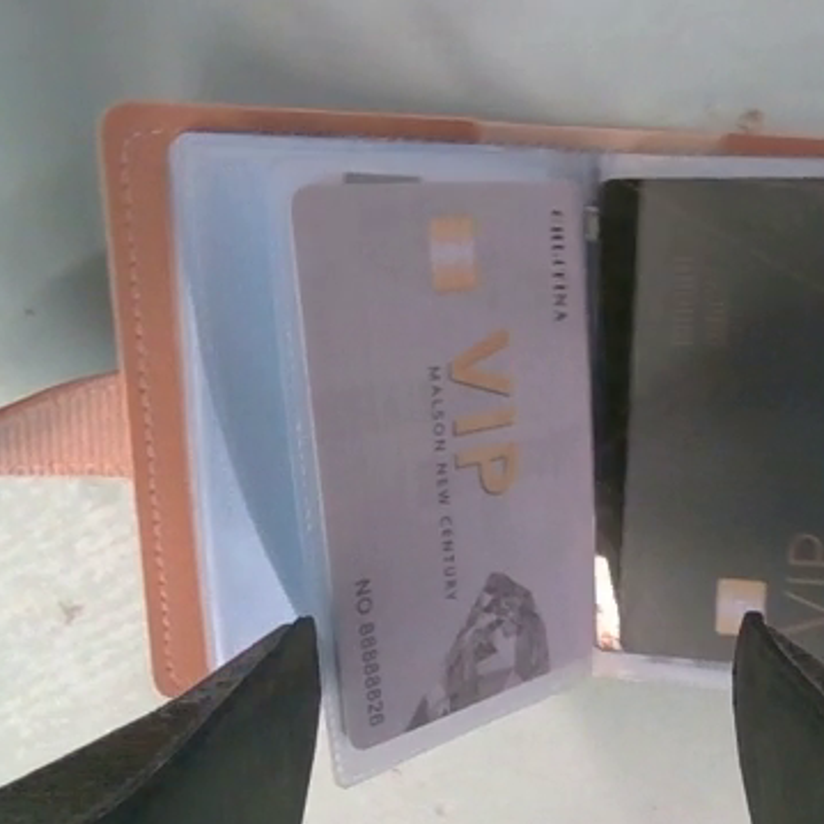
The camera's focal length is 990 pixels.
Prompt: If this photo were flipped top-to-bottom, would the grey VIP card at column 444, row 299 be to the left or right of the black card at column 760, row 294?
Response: Left

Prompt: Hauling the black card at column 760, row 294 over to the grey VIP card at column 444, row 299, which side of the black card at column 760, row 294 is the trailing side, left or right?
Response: Right

